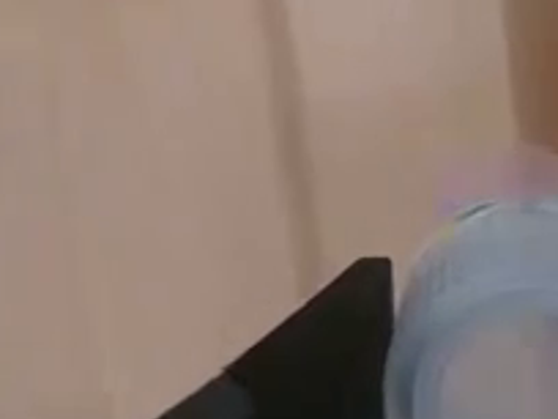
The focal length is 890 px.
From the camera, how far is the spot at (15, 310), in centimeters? 20.4 centimeters.
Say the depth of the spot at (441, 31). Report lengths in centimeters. 16.3 centimeters.
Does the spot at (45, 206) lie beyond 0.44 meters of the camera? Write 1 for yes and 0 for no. 0
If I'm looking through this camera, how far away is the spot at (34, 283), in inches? 7.9 inches.
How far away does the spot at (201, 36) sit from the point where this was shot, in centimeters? 17.7 centimeters.
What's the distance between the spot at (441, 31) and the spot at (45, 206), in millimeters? 91 millimeters.
